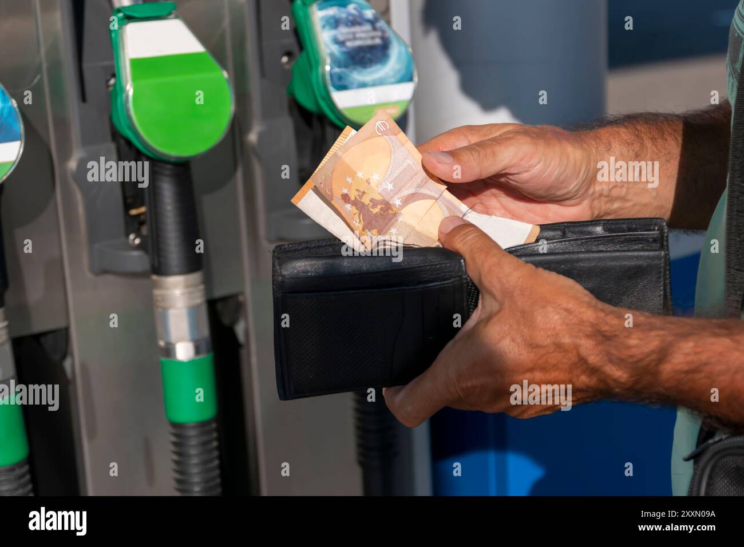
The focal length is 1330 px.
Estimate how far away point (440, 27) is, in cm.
83.8
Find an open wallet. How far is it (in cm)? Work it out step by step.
Pixel: (430, 296)
Edge pixels: (275, 334), (668, 248)
Apparent size = √((668 - 275)² + (334 - 248)²) = 402 px
Actual size ≈ 19.5 cm
Depth = focal length · actual size / apparent size = 1330 · 19.5 / 402 = 64.5 cm
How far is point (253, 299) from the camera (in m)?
0.84
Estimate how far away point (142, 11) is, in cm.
72.6
